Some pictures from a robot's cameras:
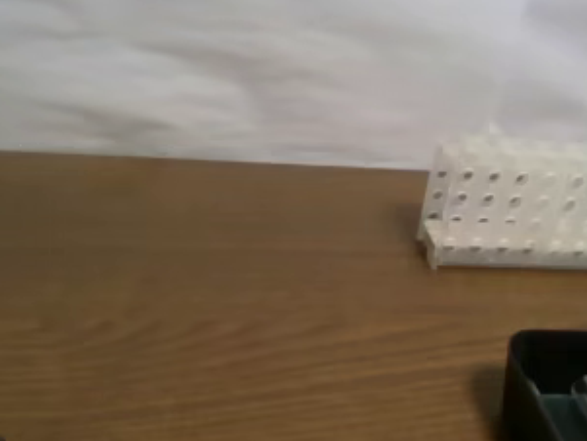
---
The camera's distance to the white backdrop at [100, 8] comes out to 567mm.
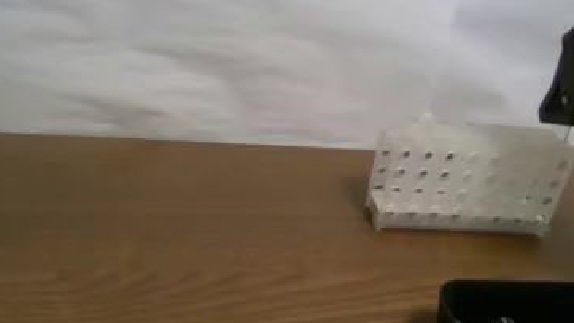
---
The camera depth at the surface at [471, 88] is 653mm.
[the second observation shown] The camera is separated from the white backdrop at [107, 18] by 569mm.
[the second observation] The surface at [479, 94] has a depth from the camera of 658mm.
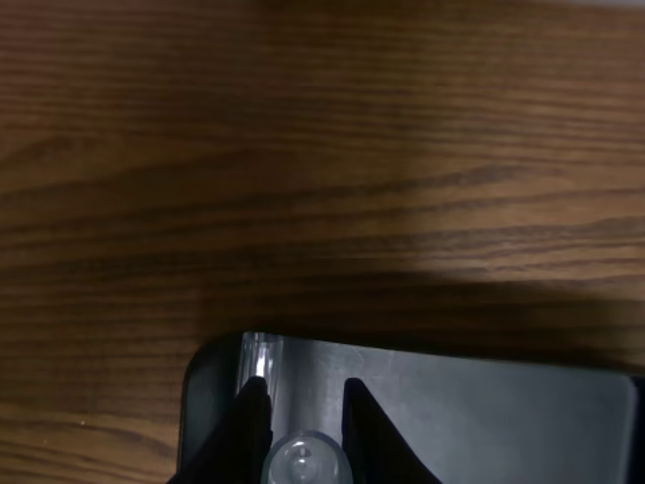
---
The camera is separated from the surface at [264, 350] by 182mm.
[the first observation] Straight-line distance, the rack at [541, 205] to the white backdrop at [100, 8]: 409mm.
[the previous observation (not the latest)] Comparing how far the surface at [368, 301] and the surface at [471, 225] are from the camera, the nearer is the surface at [368, 301].
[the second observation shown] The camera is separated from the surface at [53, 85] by 592mm.
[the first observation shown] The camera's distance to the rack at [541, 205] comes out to 479mm.
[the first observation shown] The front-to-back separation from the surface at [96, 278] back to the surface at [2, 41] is 128mm.
